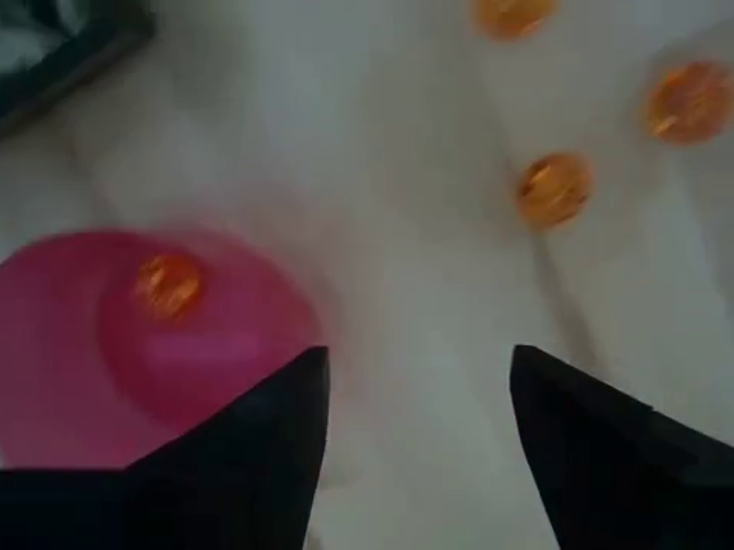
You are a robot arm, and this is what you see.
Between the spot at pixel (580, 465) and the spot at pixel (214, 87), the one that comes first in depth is the spot at pixel (580, 465).
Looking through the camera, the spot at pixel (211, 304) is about 18 centimeters away.
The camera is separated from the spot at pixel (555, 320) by 17 centimeters.
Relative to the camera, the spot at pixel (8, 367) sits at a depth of 17 centimeters.
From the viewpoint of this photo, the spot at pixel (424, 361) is 18 centimeters away.
